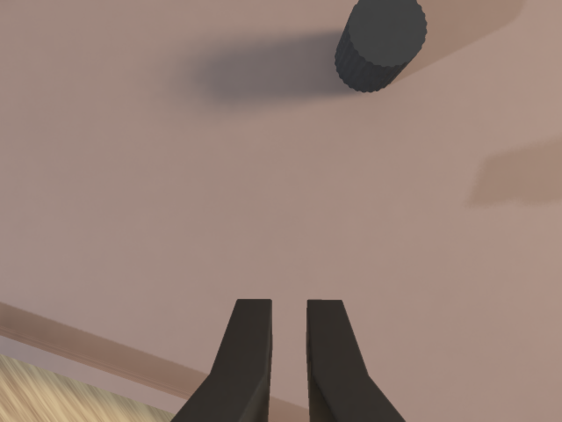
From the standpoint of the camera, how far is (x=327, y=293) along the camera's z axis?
16.5 cm

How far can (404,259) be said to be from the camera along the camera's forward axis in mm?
166

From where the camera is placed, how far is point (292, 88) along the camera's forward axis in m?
0.165

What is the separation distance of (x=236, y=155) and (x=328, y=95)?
3.8 cm

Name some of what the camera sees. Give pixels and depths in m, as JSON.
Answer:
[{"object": "tray", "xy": [284, 199], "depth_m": 0.165}, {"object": "cap", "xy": [379, 42], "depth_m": 0.137}]

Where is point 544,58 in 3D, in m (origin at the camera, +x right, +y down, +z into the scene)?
(0.092, -0.053, 0.167)

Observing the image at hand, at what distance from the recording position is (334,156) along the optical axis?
16.6cm

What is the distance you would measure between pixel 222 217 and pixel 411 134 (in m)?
0.071

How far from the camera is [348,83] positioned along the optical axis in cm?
16.4

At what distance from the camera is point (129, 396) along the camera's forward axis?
156mm

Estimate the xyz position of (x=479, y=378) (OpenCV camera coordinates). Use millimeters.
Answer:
(69, 58, 166)

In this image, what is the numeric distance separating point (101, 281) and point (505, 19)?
6.55 inches

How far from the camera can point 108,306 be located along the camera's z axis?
0.537 ft

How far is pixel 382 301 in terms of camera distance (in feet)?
0.543

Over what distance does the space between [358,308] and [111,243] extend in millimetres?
88
